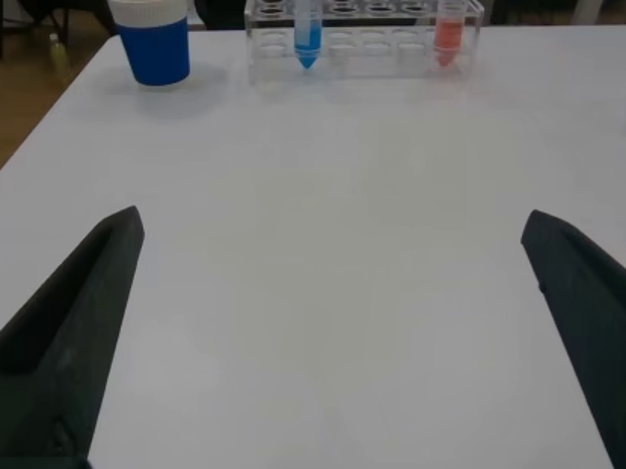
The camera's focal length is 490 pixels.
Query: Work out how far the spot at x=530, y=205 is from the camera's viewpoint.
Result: 36.4 cm.
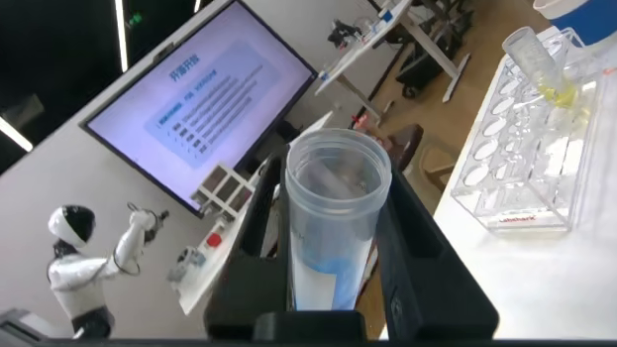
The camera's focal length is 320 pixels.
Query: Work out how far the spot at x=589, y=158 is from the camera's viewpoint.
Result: 32.6 cm.
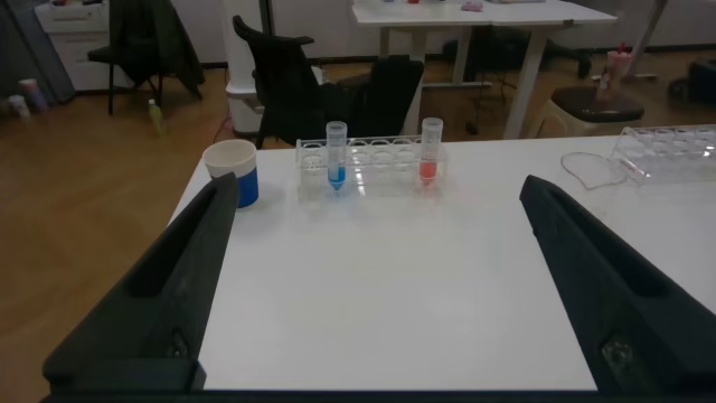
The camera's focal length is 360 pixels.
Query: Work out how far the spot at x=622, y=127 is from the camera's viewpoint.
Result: 142.4 cm.
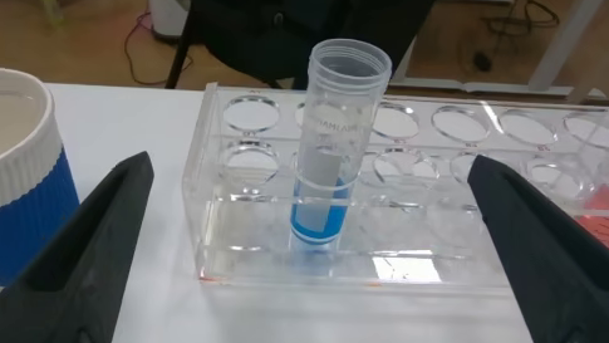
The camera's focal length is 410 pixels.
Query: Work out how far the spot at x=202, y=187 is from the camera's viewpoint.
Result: 17.0 cm.
